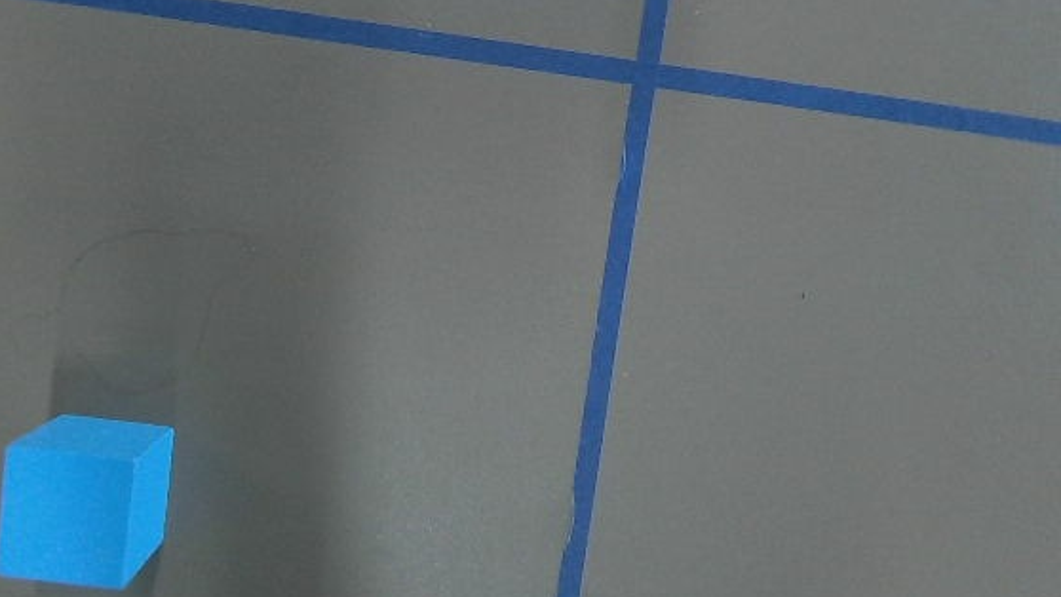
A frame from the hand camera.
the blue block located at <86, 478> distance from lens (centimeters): 32.5
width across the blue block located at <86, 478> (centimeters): 6.4
